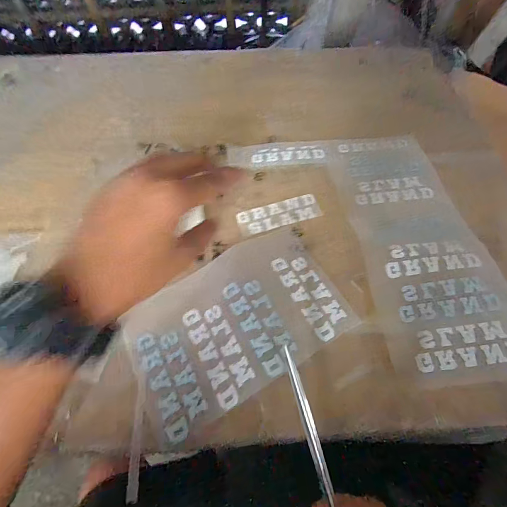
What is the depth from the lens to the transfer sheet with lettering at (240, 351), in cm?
28.6
